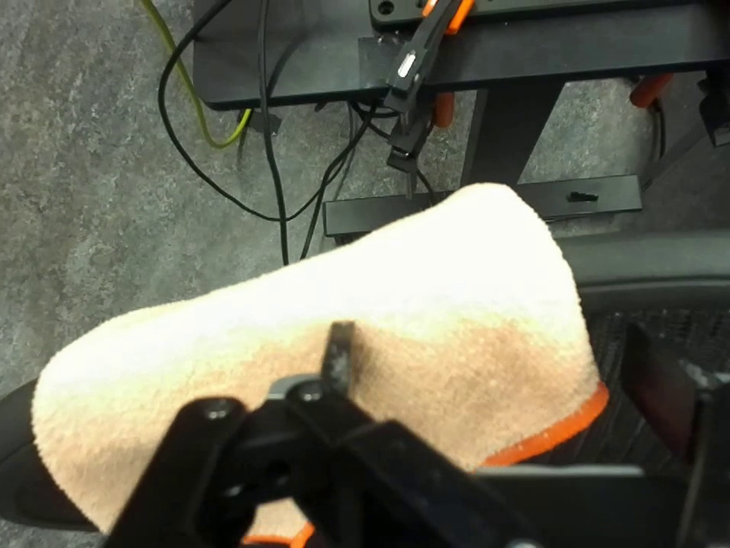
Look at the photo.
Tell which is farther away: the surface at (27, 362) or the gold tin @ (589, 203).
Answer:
gold tin not found
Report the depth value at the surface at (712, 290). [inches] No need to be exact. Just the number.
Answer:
6
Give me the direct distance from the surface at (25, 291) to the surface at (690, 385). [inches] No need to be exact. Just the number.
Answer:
55
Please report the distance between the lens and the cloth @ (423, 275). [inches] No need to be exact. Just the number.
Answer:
6
